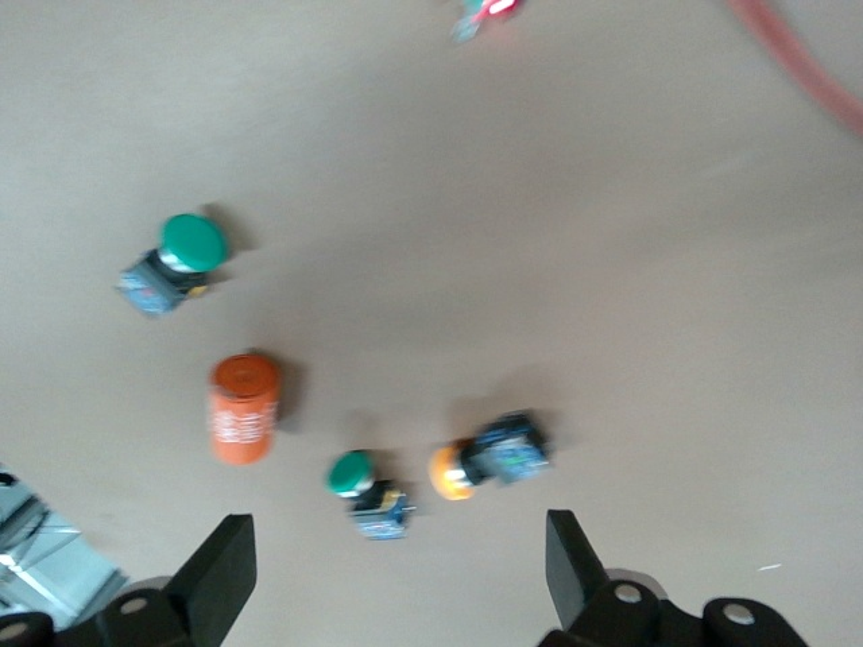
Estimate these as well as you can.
Could you tell me the width of the orange cylinder @ x=243, y=409?
[A] 6.6 centimetres
[B] 4.7 centimetres
[B]
So how far is the orange cylinder @ x=243, y=409 from the yellow button @ x=488, y=454?
[A] 8.9 centimetres
[B] 17.4 centimetres
[C] 33.8 centimetres
[D] 4.6 centimetres
[B]
